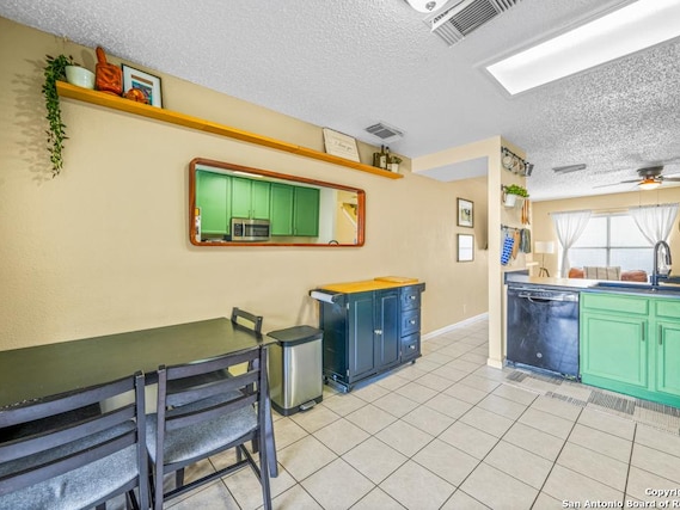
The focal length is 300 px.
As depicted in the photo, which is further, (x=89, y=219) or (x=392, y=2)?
(x=89, y=219)

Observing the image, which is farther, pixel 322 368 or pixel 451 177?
pixel 451 177

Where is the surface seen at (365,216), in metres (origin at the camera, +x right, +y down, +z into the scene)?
(0.29, -0.44, 3.49)

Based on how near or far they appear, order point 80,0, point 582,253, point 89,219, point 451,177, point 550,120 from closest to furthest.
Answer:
point 80,0
point 89,219
point 550,120
point 451,177
point 582,253

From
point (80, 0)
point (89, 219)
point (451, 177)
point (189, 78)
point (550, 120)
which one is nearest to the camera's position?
point (80, 0)

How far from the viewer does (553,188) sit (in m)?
6.21

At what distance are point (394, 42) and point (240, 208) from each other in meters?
1.64

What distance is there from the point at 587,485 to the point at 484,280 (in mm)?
4428

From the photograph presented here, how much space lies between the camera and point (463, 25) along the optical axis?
170 cm

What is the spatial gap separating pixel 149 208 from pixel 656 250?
13.6 feet

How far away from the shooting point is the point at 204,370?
1.23 meters

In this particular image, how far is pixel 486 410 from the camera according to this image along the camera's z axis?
2.44 meters

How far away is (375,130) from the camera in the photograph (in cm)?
320

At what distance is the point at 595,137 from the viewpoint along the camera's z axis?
344cm

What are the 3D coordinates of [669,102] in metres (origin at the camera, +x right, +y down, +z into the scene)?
(2.88, -1.33, 2.60)

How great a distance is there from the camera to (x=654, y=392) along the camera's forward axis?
2486 millimetres

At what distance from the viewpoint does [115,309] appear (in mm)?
1978

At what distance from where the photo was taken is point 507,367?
11.0 feet

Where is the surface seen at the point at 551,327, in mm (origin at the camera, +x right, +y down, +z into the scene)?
(2134, 735, 3012)

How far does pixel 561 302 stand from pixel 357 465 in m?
2.48

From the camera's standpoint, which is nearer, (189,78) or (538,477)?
(538,477)

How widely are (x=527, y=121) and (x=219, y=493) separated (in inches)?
152

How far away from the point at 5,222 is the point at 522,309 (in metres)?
4.18
